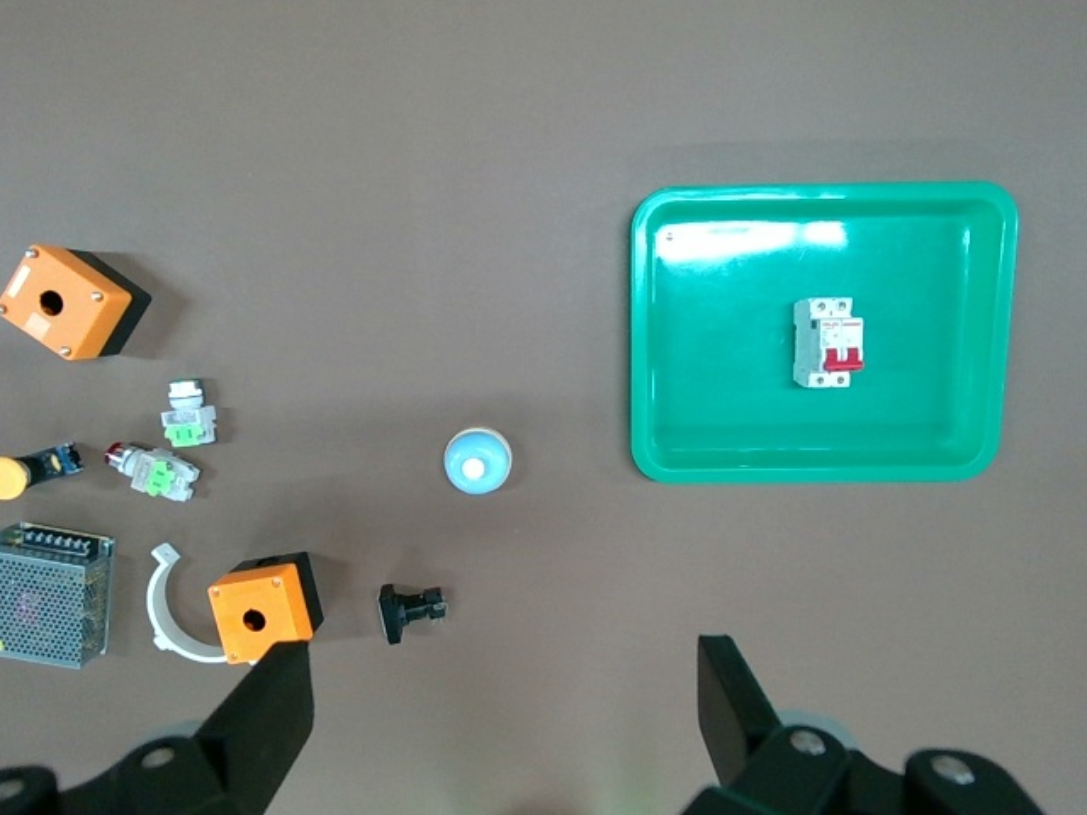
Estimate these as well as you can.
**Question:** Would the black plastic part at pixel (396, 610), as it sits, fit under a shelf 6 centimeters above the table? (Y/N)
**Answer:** Y

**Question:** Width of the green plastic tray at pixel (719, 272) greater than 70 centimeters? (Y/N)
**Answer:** N

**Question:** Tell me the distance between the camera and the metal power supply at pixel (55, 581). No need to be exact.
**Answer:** 64 centimeters

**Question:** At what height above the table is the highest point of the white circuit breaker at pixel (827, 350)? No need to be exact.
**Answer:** 7 centimeters

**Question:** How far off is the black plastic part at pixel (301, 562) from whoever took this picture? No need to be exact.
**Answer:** 64 centimeters

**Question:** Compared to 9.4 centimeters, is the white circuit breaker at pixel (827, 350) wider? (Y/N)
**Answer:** N

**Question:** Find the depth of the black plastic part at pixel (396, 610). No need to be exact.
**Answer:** 63 centimeters

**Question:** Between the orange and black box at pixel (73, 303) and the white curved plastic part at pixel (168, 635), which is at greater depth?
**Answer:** The white curved plastic part

